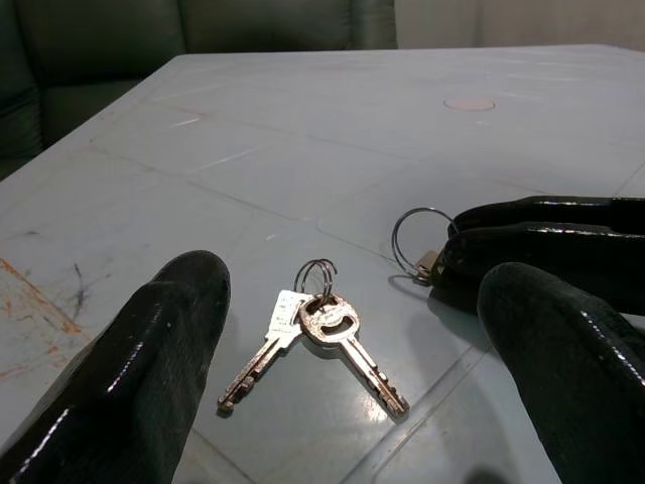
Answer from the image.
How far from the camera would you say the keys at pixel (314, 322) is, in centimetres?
Maybe 14.9 centimetres.
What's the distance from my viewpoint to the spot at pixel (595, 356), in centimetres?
Its depth is about 6.3 centimetres.
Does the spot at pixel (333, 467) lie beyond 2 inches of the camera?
yes
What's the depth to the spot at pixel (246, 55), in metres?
I'd estimate 0.678 metres.
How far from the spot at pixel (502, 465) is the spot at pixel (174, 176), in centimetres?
Roughly 25.0 centimetres in a straight line.
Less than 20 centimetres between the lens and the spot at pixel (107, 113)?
no
